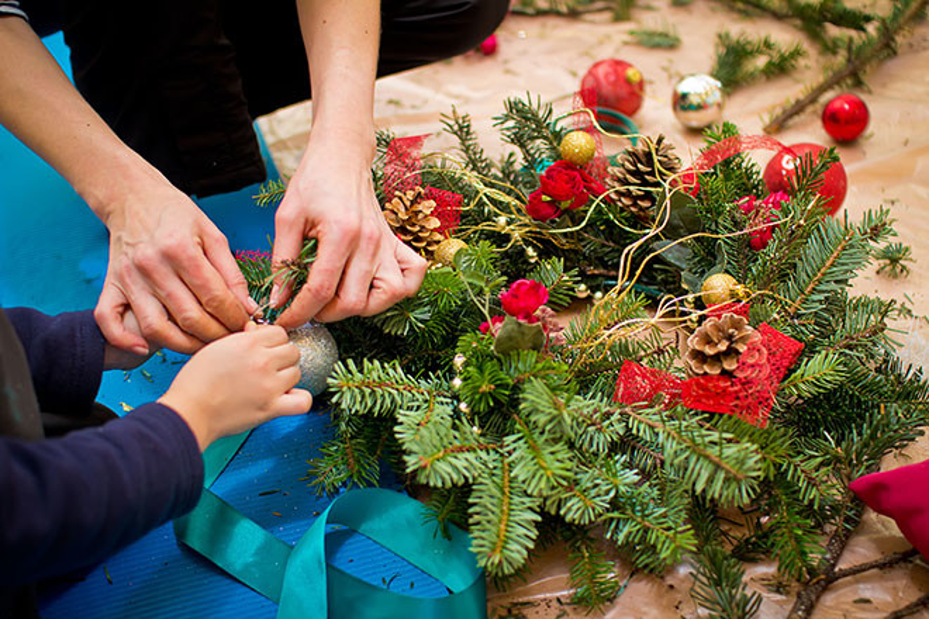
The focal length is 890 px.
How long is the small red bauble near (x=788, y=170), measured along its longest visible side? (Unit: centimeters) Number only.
6.7
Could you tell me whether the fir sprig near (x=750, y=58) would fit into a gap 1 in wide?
no
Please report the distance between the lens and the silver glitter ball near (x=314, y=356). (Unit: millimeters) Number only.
576
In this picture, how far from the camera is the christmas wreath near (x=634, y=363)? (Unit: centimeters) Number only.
56.5
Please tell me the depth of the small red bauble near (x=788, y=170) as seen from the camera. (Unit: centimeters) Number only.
70.5
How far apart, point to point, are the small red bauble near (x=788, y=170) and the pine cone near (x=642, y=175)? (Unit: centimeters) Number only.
13.0
